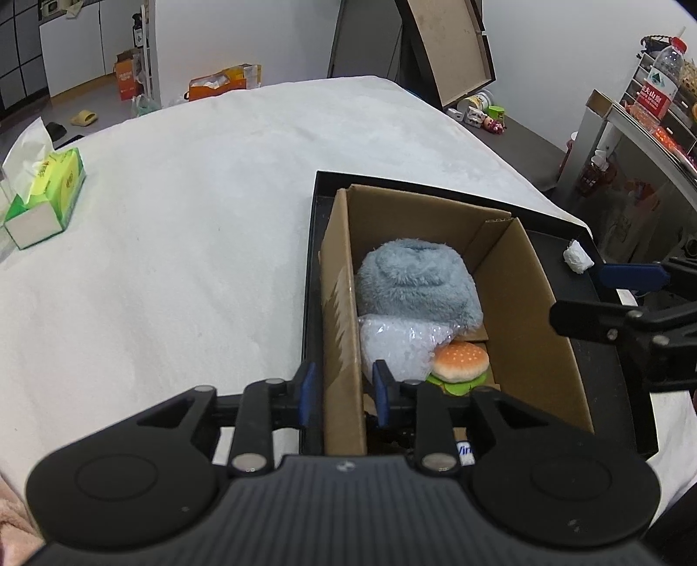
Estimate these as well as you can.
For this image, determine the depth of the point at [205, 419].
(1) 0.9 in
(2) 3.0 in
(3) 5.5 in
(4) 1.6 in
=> (2)
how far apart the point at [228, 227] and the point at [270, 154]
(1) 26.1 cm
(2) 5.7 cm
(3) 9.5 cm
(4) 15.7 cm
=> (4)
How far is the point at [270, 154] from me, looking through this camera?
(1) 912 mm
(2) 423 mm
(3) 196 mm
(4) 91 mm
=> (2)
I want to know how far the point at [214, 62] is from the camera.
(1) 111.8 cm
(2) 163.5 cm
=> (1)
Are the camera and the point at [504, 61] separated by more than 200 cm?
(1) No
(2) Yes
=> (1)
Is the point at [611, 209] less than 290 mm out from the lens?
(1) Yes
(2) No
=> (2)
